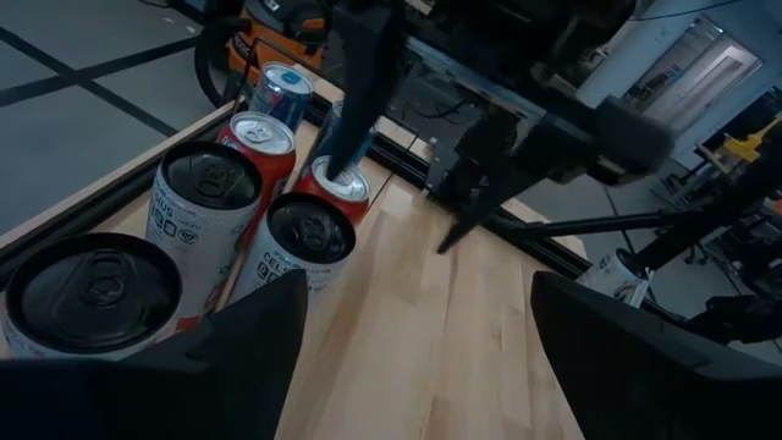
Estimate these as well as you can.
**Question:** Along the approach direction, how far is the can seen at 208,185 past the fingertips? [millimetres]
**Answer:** 114

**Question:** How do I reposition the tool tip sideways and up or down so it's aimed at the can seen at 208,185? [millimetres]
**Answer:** 112 left, then 2 up

